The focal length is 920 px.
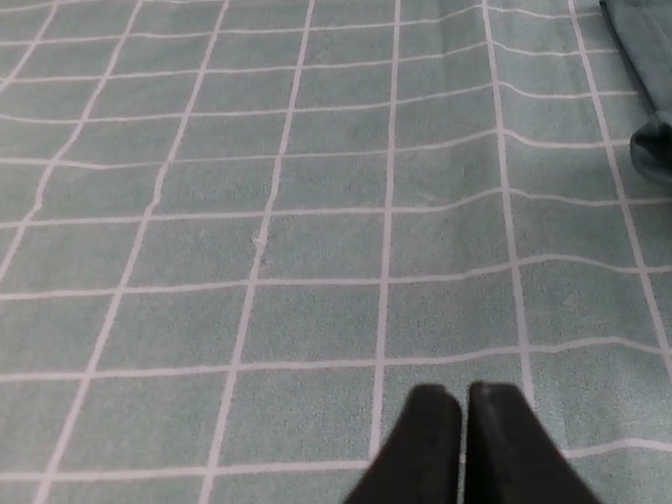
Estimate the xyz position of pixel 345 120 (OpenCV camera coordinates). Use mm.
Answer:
(4, -59, 409)

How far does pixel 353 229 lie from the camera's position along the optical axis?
13.79 inches

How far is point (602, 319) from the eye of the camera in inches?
11.73

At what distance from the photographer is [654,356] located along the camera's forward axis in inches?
11.18

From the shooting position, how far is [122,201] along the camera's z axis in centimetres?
38.1

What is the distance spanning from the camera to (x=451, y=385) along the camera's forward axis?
286mm

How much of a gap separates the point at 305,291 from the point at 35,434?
9.5cm

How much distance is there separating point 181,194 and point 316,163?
2.19 inches

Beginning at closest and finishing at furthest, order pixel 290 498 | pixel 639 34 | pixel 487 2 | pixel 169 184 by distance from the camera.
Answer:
pixel 290 498 → pixel 169 184 → pixel 639 34 → pixel 487 2

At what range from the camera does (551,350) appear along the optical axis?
0.29 m

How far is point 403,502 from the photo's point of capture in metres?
0.09

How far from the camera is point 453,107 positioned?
405mm

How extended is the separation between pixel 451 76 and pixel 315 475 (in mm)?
223

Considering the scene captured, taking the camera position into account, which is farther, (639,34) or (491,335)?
(639,34)

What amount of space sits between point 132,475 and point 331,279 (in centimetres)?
9.5

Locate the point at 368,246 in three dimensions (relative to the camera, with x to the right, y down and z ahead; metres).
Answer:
(0.012, -0.002, 0.342)

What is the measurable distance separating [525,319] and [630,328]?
0.03 meters

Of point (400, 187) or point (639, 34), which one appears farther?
point (639, 34)

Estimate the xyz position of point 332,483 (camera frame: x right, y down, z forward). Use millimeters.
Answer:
(-1, 65, 266)

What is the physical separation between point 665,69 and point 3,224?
0.29 meters

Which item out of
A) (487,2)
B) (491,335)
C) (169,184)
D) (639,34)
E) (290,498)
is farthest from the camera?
(487,2)

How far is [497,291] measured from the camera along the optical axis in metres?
0.31

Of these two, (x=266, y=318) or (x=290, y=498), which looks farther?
(x=266, y=318)
